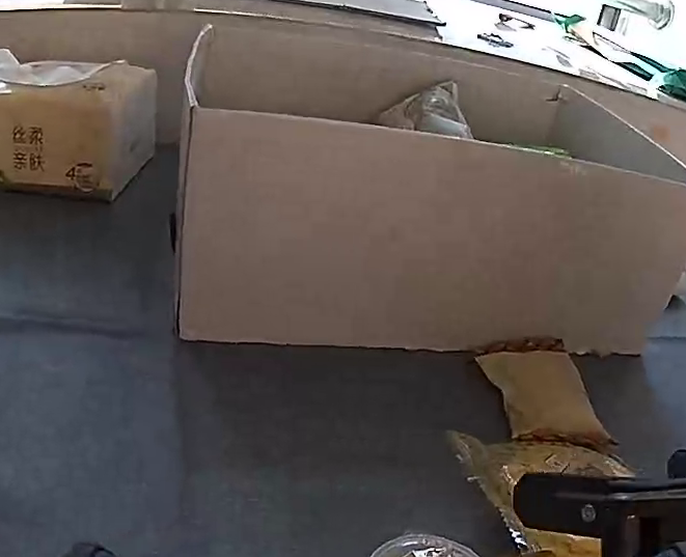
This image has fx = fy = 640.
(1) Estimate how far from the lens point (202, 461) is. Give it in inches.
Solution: From the lens, point (202, 461) is about 9.8 inches away.
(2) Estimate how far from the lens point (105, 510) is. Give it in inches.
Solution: From the lens, point (105, 510) is about 8.6 inches away.
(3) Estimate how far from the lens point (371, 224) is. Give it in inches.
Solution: From the lens, point (371, 224) is about 11.5 inches away.
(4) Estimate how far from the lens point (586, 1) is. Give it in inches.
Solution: From the lens, point (586, 1) is about 42.7 inches away.
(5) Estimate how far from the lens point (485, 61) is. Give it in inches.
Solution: From the lens, point (485, 61) is about 21.6 inches away.
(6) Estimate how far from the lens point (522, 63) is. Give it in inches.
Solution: From the lens, point (522, 63) is about 22.1 inches away.
